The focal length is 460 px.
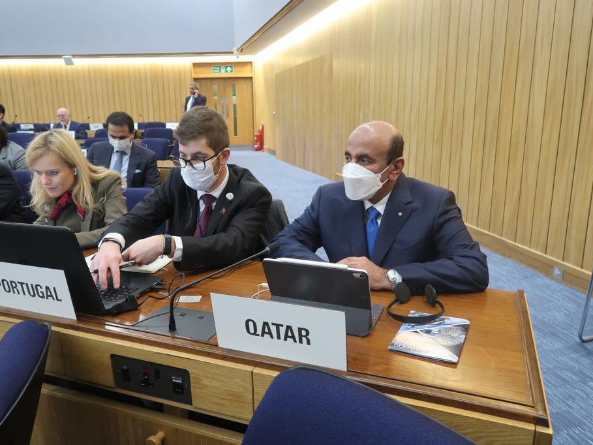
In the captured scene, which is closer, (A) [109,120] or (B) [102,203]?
(B) [102,203]

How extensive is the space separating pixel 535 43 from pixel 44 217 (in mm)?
3569

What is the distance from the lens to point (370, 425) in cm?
57

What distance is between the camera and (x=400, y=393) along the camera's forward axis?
945 mm

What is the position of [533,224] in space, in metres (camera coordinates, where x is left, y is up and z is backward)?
(-1.90, -0.01, -3.63)

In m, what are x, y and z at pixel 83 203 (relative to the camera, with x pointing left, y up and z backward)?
(1.04, 0.09, -2.23)

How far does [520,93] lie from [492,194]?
0.89 metres

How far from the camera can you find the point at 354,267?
4.93ft

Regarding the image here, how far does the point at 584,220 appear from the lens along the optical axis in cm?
318

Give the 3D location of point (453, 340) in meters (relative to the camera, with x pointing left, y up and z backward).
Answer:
(-0.39, -0.29, -1.13)

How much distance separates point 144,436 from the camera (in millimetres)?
1245

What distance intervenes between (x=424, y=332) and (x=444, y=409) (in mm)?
292

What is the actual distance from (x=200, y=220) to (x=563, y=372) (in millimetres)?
1937

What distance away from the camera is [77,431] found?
4.40 ft

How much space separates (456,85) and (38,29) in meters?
12.4

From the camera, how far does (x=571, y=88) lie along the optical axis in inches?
126

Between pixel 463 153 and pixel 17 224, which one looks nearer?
pixel 17 224

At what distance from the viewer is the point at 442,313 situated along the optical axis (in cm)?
129

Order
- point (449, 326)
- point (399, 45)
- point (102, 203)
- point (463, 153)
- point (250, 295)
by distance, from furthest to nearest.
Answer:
1. point (399, 45)
2. point (463, 153)
3. point (102, 203)
4. point (250, 295)
5. point (449, 326)

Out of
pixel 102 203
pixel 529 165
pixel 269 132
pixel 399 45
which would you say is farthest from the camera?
pixel 269 132

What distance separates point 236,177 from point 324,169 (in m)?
6.65

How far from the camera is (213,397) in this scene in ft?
3.68

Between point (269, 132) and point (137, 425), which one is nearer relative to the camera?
point (137, 425)
